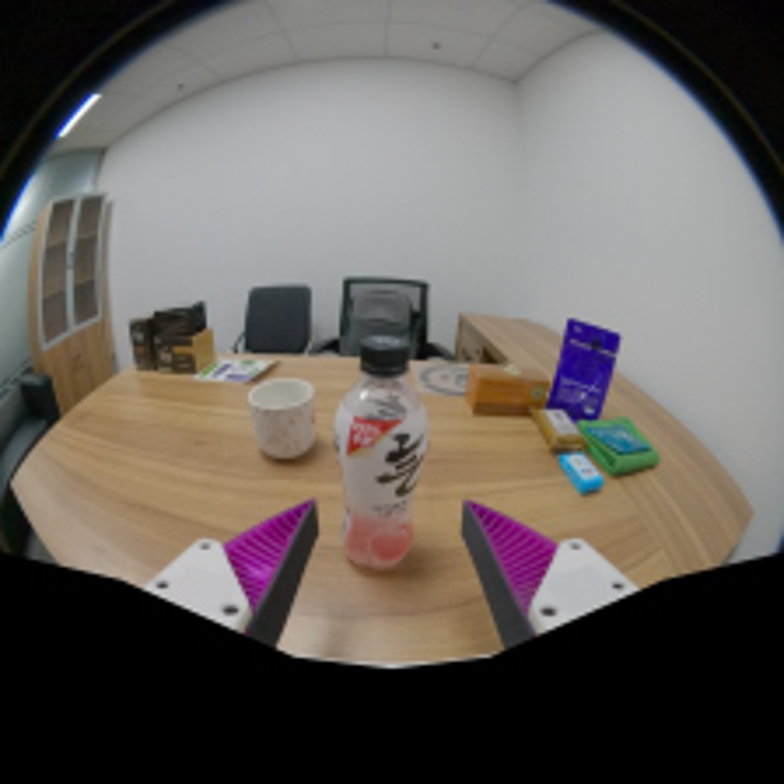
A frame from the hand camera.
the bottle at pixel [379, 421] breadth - 58 millimetres
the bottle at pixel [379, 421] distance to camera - 184 millimetres
